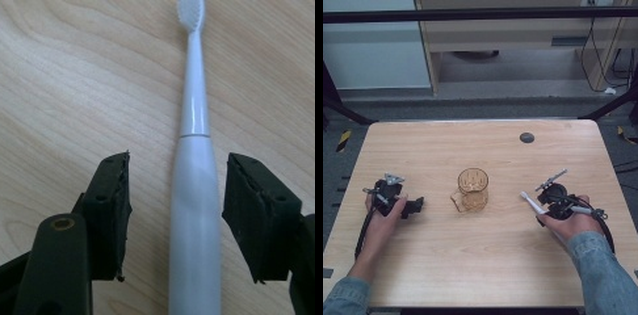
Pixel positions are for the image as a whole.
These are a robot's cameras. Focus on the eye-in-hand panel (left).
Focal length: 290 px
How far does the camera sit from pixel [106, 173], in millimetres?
~86 millimetres
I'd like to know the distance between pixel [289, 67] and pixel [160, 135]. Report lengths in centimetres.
~8.7 centimetres
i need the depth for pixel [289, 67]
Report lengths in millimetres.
~168 millimetres
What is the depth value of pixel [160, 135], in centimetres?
~15.8 centimetres
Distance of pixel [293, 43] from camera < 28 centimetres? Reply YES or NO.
YES
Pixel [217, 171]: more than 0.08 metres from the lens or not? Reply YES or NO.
YES
